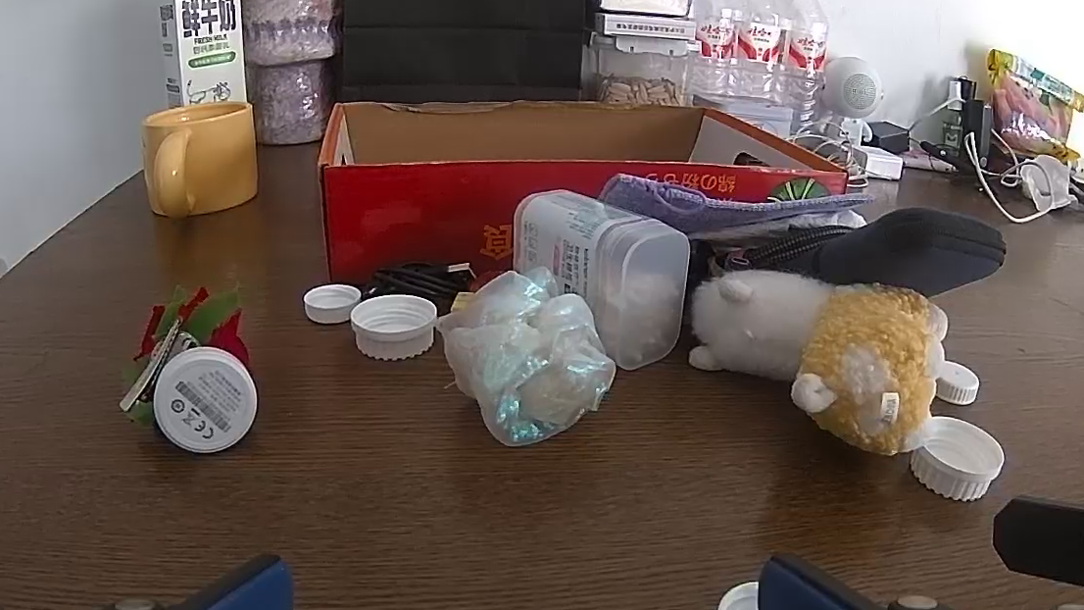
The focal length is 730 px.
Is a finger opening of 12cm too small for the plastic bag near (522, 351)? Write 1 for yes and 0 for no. 0
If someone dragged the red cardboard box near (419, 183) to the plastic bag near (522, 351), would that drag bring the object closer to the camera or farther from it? closer
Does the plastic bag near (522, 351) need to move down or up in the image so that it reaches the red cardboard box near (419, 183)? up
